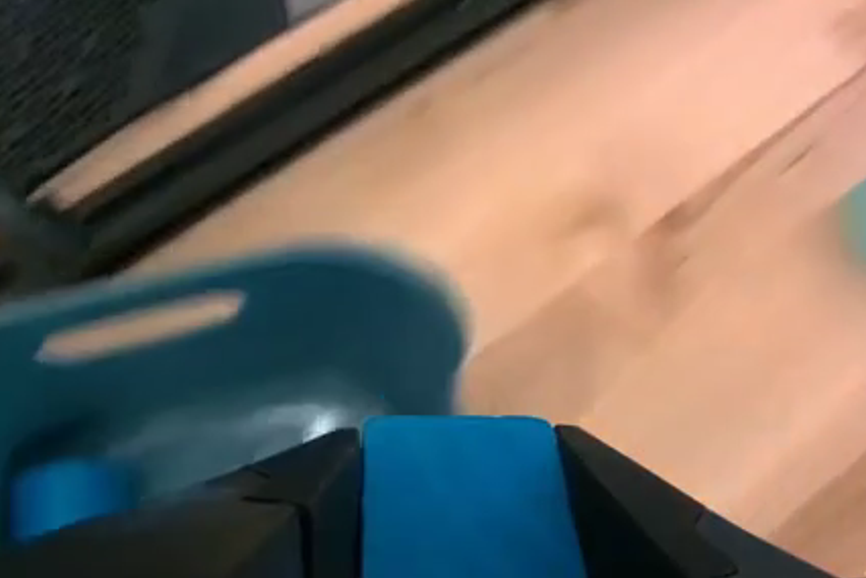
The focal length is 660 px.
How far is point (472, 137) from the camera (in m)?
0.242
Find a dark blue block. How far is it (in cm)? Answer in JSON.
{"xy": [466, 515], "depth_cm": 8.9}
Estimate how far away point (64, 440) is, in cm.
18.9
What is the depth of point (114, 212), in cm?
21.5
